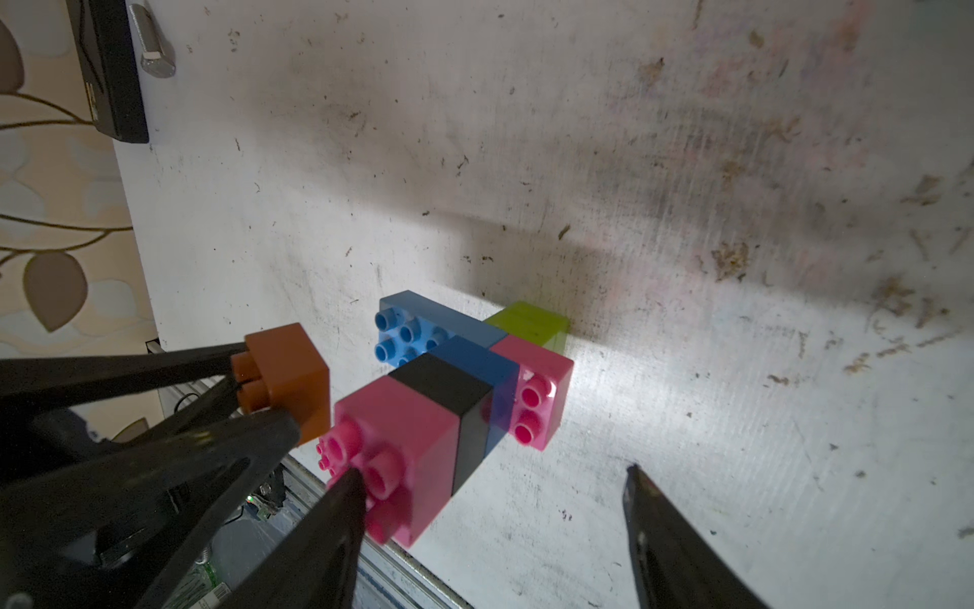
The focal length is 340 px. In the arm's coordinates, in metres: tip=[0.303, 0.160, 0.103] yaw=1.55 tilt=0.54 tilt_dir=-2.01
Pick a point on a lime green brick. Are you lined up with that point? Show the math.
Lime green brick: pixel (531, 320)
Where the gripper would land: (552, 411)
Error right in the picture ≈ -0.027 m
Error up in the picture ≈ 0.018 m
Picture right, in the arm's axes = (cos(yaw), sin(yaw)) = (cos(1.55), sin(1.55)) = (0.021, 1.000)
Picture up, in the arm's axes = (-sin(yaw), cos(yaw)) = (-1.000, 0.021)
Move = error right * picture right + error up * picture up = -0.027 * (0.021, 1.000) + 0.018 * (-1.000, 0.021) = (-0.019, -0.027) m
Goal = tip + move = (0.303, 0.160) + (-0.019, -0.027) = (0.284, 0.133) m
Distance to move = sqrt((-0.019)^2 + (-0.027)^2) = 0.033 m
Lined up (within 0.02 m)? 0.033 >= 0.02, so no
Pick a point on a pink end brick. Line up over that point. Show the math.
Pink end brick: pixel (402, 422)
Where the gripper would land: (552, 411)
Error right in the picture ≈ -0.029 m
Error up in the picture ≈ 0.014 m (measured parallel to the ground, though from here the point appears below the landing spot)
Picture right, in the arm's axes = (cos(yaw), sin(yaw)) = (cos(1.55), sin(1.55)) = (0.021, 1.000)
Picture up, in the arm's axes = (-sin(yaw), cos(yaw)) = (-1.000, 0.021)
Move = error right * picture right + error up * picture up = -0.029 * (0.021, 1.000) + 0.014 * (-1.000, 0.021) = (-0.015, -0.029) m
Goal = tip + move = (0.303, 0.160) + (-0.015, -0.029) = (0.288, 0.131) m
Distance to move = sqrt((-0.015)^2 + (-0.029)^2) = 0.033 m
Lined up before moving (within 0.02 m)? 0.033 >= 0.02, so no
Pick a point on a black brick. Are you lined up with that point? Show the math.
Black brick: pixel (447, 389)
Where the gripper would land: (552, 411)
Error right in the picture ≈ -0.027 m
Error up in the picture ≈ 0.015 m
Picture right, in the arm's axes = (cos(yaw), sin(yaw)) = (cos(1.55), sin(1.55)) = (0.021, 1.000)
Picture up, in the arm's axes = (-sin(yaw), cos(yaw)) = (-1.000, 0.021)
Move = error right * picture right + error up * picture up = -0.027 * (0.021, 1.000) + 0.015 * (-1.000, 0.021) = (-0.016, -0.027) m
Goal = tip + move = (0.303, 0.160) + (-0.016, -0.027) = (0.287, 0.133) m
Distance to move = sqrt((-0.016)^2 + (-0.027)^2) = 0.031 m
Lined up (within 0.02 m)? 0.031 >= 0.02, so no
